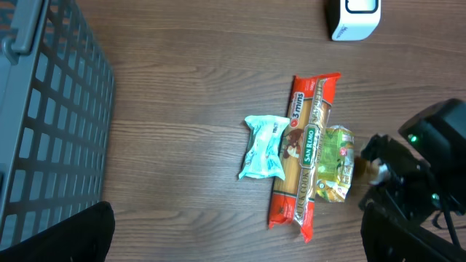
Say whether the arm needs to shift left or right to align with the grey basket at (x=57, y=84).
Left, as far as I can tell.
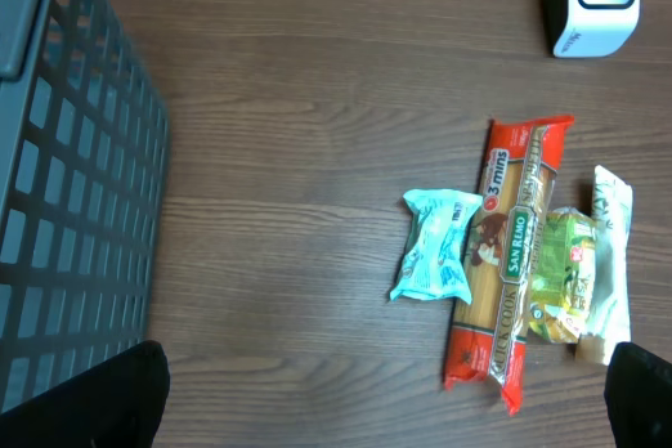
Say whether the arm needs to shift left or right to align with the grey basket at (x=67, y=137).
Left, as far as I can tell.
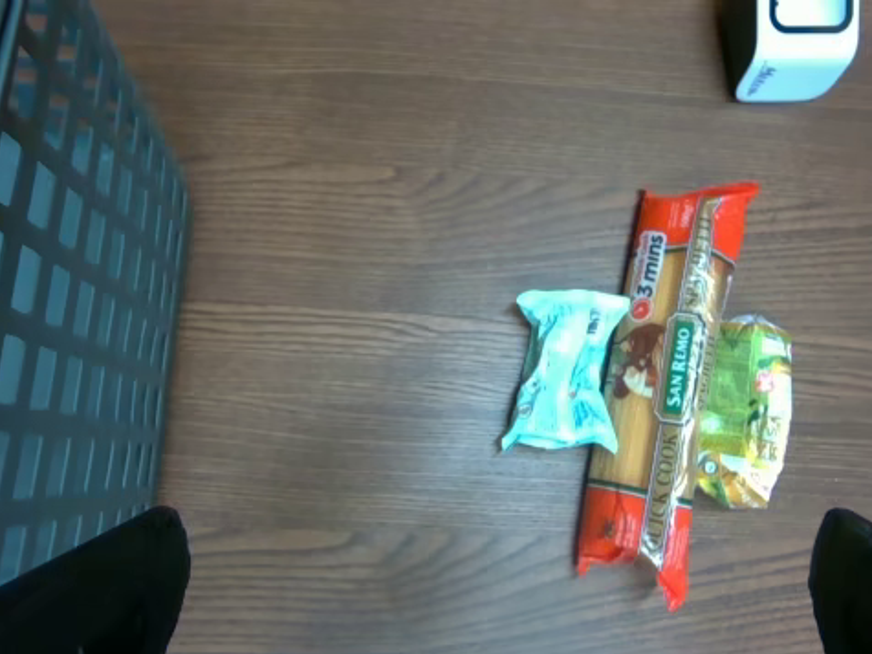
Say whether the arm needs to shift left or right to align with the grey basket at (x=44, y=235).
Left, as far as I can tell.
